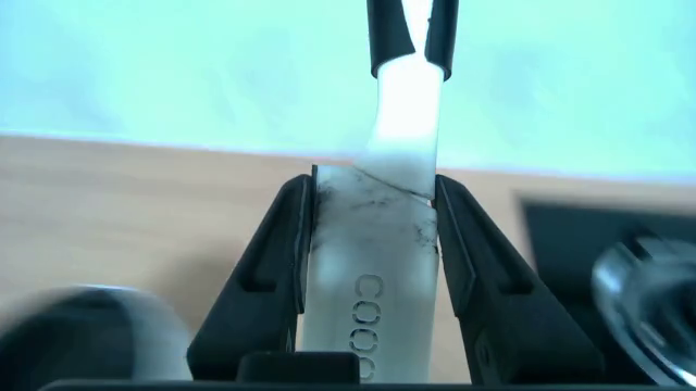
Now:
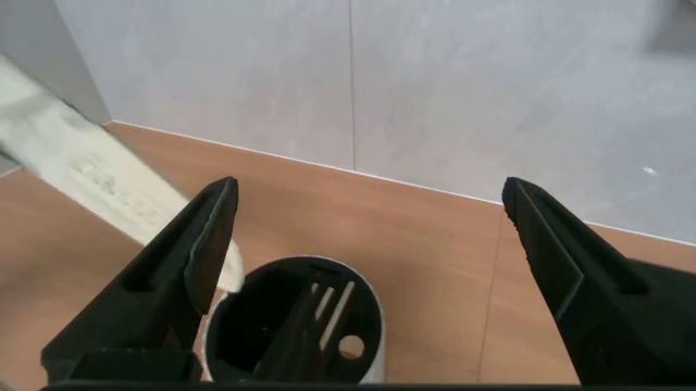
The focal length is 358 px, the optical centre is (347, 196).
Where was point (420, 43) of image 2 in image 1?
out of view
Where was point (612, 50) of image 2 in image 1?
out of view
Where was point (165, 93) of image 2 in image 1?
out of view
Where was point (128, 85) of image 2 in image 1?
out of view
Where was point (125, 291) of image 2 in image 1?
on the gripper
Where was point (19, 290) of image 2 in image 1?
out of view
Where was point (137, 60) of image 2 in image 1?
out of view
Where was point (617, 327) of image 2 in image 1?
on the gripper
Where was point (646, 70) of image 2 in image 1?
out of view
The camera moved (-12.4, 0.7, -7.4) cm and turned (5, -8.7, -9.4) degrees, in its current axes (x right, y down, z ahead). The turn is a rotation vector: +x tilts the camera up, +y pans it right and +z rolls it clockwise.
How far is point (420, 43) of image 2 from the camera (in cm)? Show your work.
Same point in image 1: out of view, so can't triangulate
Estimated depth ≈ 57.0 cm
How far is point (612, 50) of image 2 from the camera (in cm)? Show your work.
Same point in image 1: out of view, so can't triangulate
Estimated depth ≈ 47.3 cm
